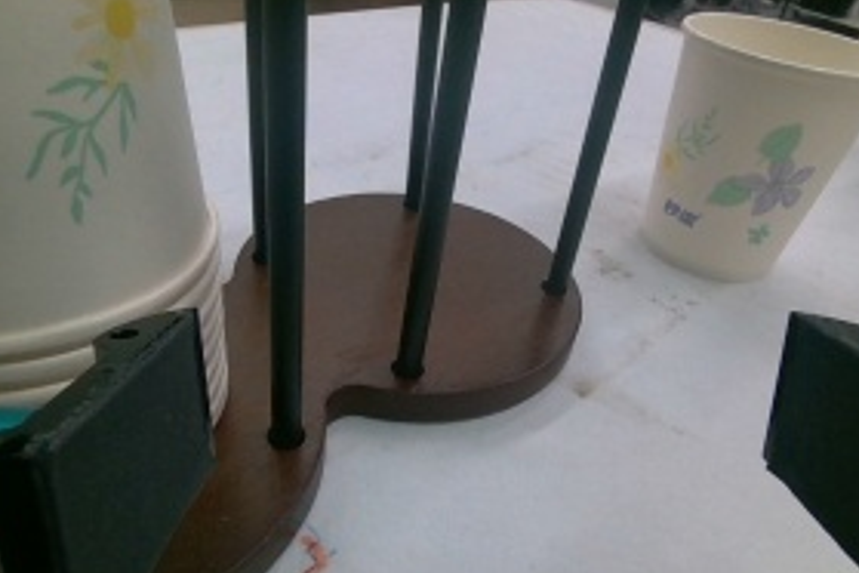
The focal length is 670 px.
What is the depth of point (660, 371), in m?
0.205
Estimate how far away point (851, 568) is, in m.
0.155
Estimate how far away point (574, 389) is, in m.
0.193
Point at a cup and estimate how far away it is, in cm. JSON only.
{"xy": [783, 84], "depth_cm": 20.6}
